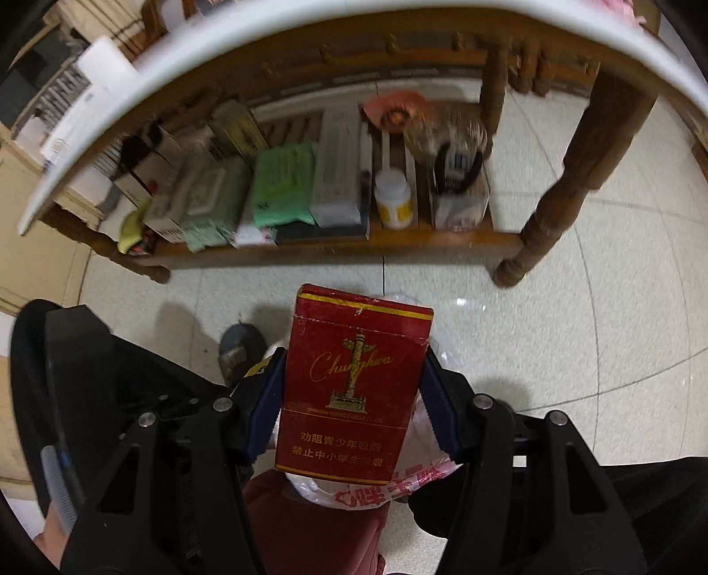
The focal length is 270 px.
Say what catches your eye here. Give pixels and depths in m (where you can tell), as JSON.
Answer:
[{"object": "white table", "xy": [110, 113]}, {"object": "red cigarette pack", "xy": [354, 385], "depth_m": 0.102}]

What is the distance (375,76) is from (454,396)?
1.112 meters

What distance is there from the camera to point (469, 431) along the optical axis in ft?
0.216

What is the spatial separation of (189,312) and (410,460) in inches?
25.54

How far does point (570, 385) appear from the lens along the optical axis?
405 millimetres

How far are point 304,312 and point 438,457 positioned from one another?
0.915ft

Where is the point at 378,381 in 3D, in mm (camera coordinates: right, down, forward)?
(10, 38, 102)

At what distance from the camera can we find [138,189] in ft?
1.420

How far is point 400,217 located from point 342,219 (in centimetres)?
8.3

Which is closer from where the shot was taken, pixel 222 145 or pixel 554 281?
pixel 222 145

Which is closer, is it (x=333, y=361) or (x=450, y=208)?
(x=333, y=361)

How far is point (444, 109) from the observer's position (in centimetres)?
43.5

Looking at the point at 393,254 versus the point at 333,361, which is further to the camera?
the point at 393,254

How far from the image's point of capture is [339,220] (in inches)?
15.10

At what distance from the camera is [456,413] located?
7.1 centimetres

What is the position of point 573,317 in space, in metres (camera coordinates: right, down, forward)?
(0.475, 0.073, 0.445)

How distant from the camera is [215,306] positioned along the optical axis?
2.070ft

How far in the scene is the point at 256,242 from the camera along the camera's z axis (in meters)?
0.425
